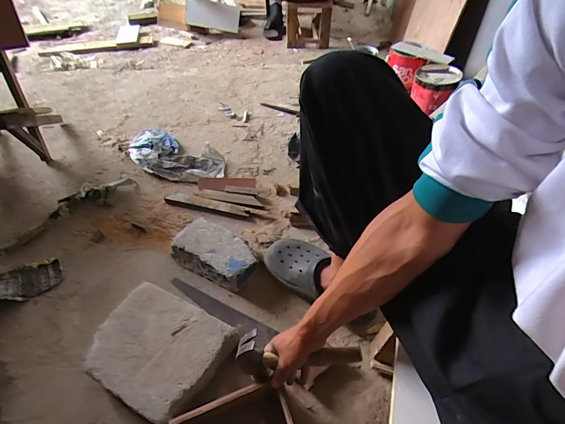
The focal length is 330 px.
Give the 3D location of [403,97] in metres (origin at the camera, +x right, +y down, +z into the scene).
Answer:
(0.168, -0.159, 0.463)

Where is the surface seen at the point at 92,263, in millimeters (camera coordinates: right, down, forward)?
(-479, 130, 839)

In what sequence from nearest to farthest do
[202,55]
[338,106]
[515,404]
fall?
[515,404]
[338,106]
[202,55]

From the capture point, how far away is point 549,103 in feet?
0.806

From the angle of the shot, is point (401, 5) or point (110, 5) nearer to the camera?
point (401, 5)

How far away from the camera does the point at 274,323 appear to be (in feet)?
2.429

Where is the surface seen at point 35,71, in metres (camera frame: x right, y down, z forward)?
(-1.099, -0.625, 1.479)

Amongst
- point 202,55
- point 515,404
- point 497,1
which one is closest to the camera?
point 515,404

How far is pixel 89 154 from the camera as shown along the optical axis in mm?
1109

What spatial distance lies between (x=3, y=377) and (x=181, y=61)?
1.401 m

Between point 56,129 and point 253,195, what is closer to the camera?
point 253,195

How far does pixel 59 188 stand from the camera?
1.015 meters

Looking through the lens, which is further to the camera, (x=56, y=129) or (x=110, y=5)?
(x=110, y=5)

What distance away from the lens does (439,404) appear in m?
0.374

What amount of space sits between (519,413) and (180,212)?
84.2 cm

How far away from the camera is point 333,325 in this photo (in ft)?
1.632

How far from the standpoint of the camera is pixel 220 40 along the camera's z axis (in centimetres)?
185.8

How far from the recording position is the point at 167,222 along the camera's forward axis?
3.044 feet

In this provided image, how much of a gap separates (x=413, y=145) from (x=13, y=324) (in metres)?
0.895

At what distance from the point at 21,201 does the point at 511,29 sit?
3.894 feet

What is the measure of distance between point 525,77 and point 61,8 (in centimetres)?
258.6

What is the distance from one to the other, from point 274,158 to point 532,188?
87.6cm

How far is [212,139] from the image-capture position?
1.166 metres
